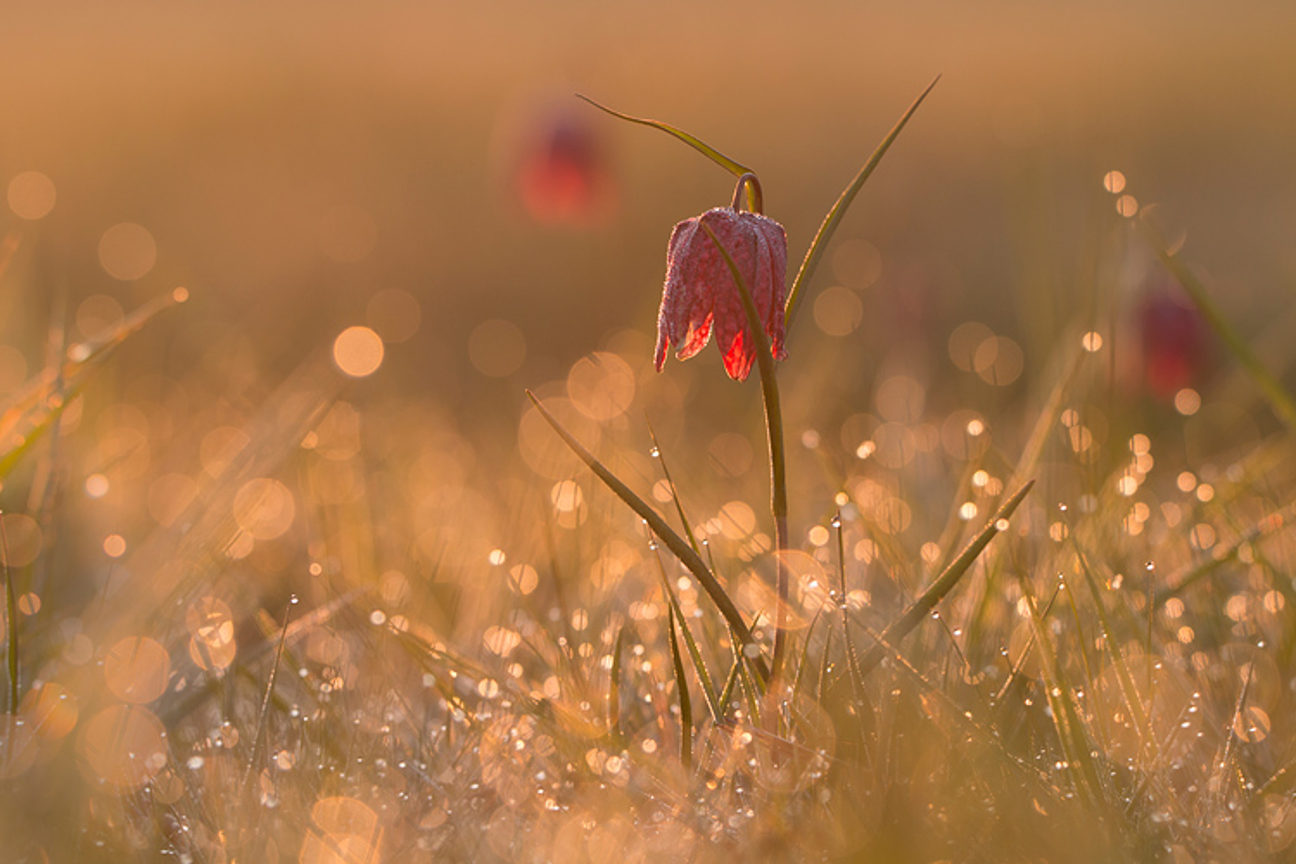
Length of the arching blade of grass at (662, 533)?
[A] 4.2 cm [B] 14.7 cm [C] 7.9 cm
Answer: C
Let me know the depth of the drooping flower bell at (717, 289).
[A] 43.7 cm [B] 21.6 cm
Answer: A
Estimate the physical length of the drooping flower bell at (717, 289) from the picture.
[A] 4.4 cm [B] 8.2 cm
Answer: A
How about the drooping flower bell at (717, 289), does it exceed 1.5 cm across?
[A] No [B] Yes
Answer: B
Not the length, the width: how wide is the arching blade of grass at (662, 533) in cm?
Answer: 0.3 cm
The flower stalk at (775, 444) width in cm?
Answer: 0.3 cm
